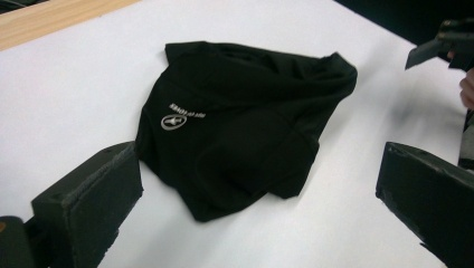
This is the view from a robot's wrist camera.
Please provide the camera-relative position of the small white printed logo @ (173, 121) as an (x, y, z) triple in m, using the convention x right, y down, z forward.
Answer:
(-0.060, -0.012, 0.230)
